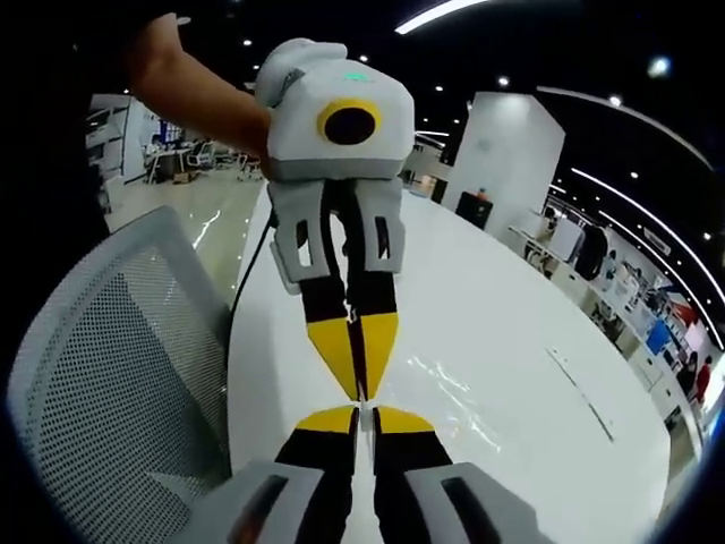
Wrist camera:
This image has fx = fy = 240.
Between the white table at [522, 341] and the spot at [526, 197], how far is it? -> 2.91 m
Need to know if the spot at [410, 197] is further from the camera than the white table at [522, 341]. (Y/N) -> Y
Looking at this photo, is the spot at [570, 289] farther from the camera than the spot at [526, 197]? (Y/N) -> N
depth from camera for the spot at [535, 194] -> 2.37 m
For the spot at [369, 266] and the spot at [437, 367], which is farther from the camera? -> The spot at [437, 367]
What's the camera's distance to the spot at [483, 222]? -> 2.44 m
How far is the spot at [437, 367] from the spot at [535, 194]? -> 3.28 m
